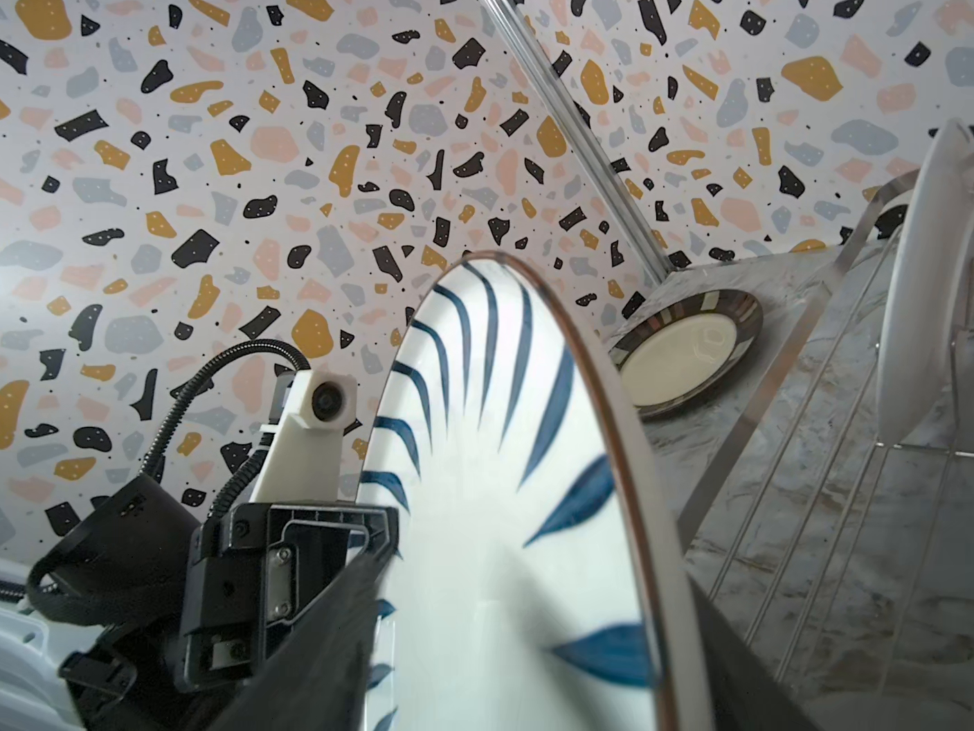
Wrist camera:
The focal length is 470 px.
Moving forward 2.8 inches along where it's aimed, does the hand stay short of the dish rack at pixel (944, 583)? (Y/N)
Y
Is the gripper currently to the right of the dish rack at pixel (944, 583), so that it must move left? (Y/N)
N
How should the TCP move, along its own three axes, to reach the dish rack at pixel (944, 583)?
right by 9.2 inches, down by 5.7 inches, forward by 3.8 inches
